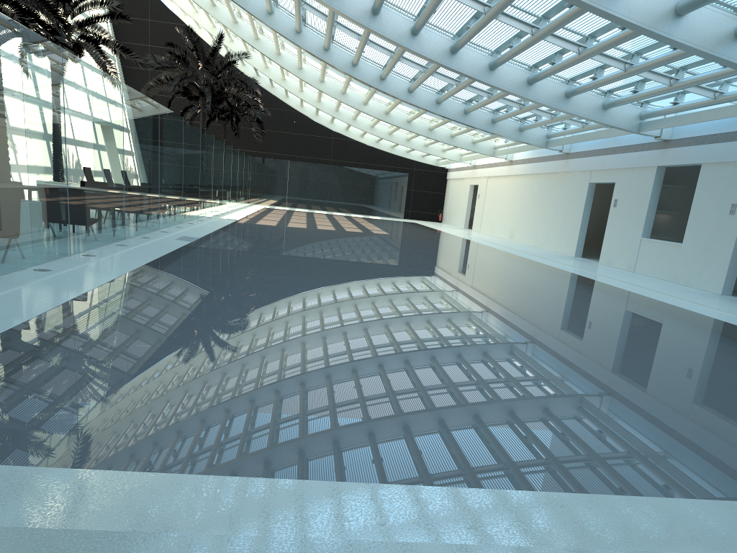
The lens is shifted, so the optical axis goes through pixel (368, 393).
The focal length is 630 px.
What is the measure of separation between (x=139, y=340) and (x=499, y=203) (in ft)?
84.6

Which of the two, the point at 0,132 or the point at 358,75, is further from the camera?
the point at 358,75

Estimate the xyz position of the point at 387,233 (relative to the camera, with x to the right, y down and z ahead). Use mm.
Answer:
(694, -5809, 22841)

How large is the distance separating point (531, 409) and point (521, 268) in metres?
11.0

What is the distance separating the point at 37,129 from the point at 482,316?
583 centimetres

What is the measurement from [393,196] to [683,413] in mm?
35062

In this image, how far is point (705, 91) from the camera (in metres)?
12.0

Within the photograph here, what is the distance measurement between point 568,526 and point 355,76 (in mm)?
19832

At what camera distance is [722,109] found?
11978mm

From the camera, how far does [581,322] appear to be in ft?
26.5

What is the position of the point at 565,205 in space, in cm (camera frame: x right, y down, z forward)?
(657, -626, 2093)

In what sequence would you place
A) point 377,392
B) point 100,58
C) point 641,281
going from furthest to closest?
1. point 100,58
2. point 641,281
3. point 377,392

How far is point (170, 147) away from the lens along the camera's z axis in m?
14.8

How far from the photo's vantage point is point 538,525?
2682mm

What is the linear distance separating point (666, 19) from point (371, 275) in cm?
550

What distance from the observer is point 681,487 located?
3285 mm

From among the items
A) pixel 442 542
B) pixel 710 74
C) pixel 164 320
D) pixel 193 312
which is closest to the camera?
pixel 442 542

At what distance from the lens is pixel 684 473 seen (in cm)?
347

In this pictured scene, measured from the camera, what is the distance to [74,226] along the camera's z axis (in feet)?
29.4

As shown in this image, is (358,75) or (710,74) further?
(358,75)

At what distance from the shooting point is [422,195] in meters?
38.9

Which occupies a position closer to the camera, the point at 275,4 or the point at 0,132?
the point at 0,132

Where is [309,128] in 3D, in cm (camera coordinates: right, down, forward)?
(-352, -1567, 3715)
